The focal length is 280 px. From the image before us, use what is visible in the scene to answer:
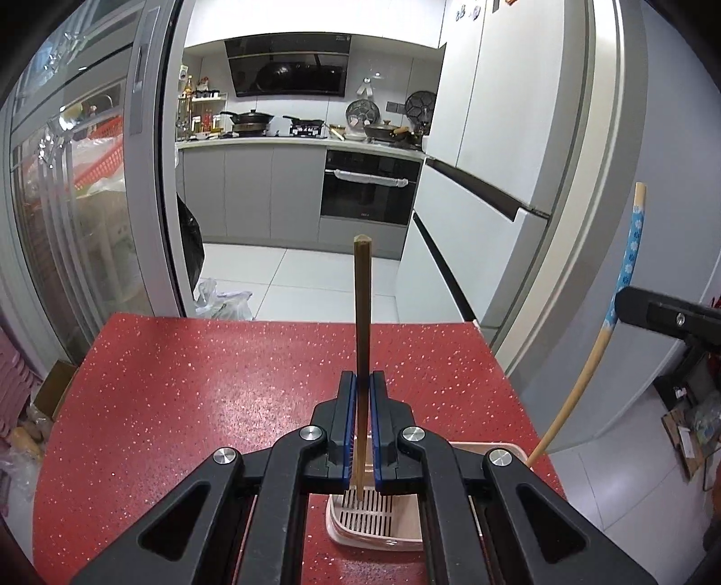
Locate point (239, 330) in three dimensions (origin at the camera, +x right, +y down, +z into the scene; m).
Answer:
(-0.221, 0.041, 0.465)

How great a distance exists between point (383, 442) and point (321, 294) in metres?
1.482

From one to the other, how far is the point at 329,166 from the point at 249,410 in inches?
62.72

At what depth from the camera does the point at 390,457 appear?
0.241ft

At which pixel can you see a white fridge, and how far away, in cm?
[496, 135], 50.7 cm

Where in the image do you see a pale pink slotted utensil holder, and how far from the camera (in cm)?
(374, 518), 23.5 cm

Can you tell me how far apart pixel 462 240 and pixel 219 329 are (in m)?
0.622

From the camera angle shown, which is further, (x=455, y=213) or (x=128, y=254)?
(x=455, y=213)

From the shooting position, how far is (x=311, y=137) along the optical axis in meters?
1.535

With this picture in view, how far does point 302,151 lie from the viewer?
1.499 meters

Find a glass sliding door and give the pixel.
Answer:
[81,203]

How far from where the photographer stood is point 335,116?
174.3 cm

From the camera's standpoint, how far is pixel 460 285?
700mm

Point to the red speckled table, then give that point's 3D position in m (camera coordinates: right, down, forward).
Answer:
(203, 383), at (-0.243, 0.115, 0.362)

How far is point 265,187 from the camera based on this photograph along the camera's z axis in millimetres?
1625

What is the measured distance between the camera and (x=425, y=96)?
162.9cm

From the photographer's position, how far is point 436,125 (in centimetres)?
94.8

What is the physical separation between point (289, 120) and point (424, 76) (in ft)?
3.561

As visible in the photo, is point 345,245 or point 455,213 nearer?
point 455,213

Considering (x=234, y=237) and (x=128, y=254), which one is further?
(x=234, y=237)

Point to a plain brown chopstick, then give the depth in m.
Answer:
(362, 306), 0.098 m

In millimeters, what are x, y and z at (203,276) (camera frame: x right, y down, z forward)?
(-987, -191, 1512)

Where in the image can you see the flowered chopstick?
(627,270)
